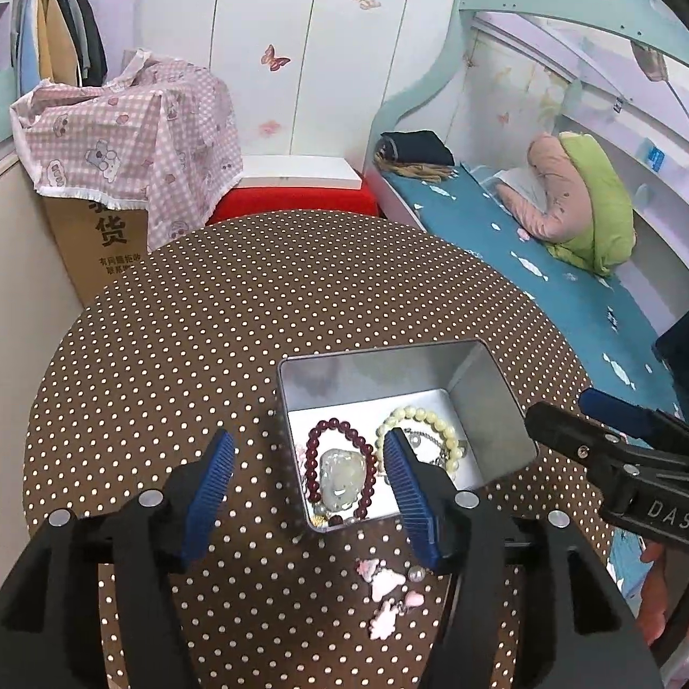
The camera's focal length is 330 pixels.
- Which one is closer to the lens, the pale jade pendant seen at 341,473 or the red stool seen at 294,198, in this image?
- The pale jade pendant
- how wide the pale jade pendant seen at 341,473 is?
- Approximately 1.2 inches
